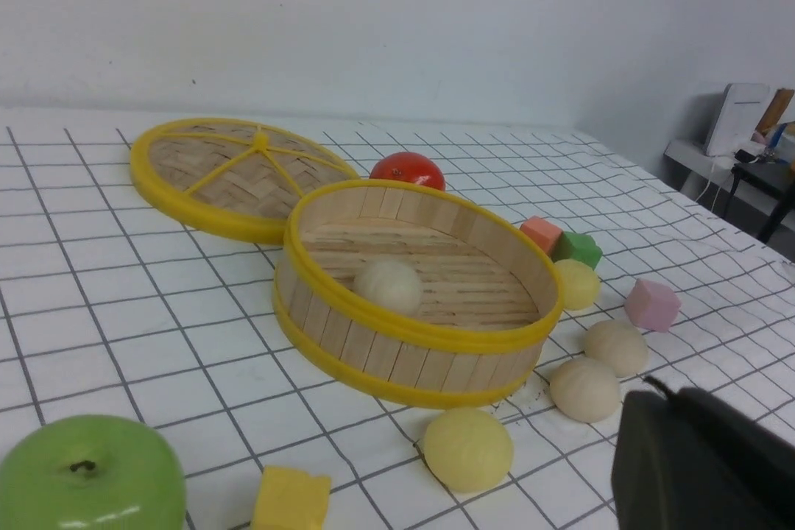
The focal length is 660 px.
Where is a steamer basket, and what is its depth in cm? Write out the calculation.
Pixel: (450, 358)
Opposite edges: (282, 256), (547, 335)
Span in the image = √((547 - 282)² + (335 - 256)²) = 277 px
Real span ≈ 19.5 cm
Distance from the camera = focal length × real span / span in the image = 660 × 19.5 / 277 = 46.5 cm
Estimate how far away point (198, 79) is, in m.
0.740
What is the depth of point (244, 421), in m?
0.402
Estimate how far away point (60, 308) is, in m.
0.434
